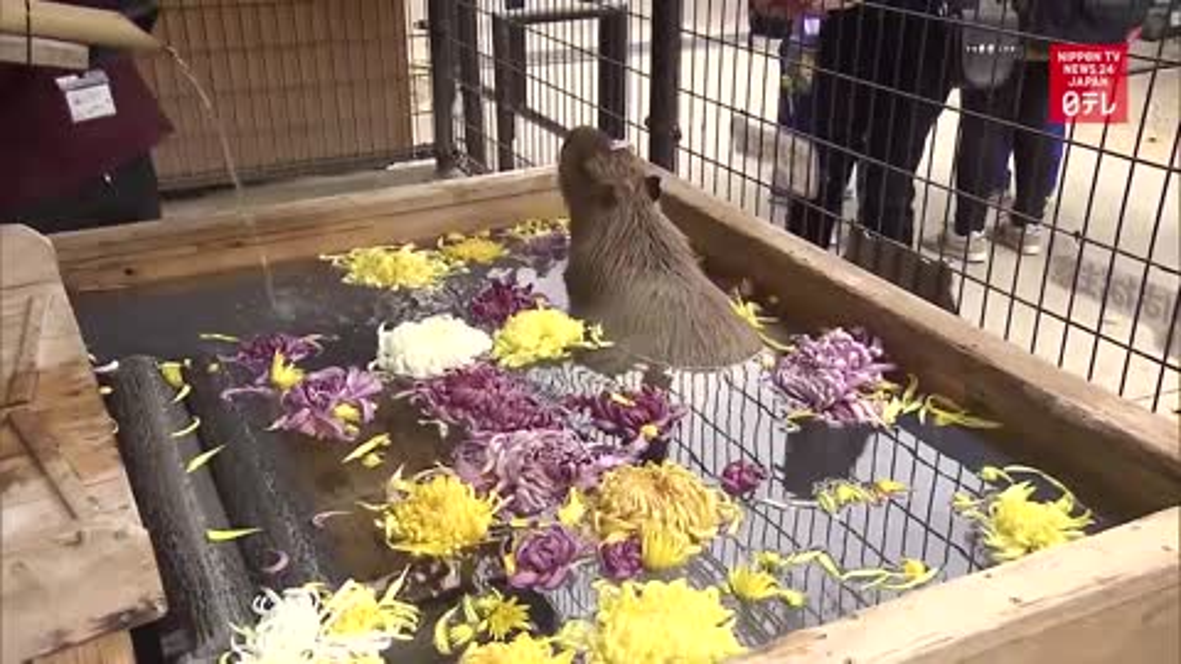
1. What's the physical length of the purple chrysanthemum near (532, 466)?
~0.7 feet
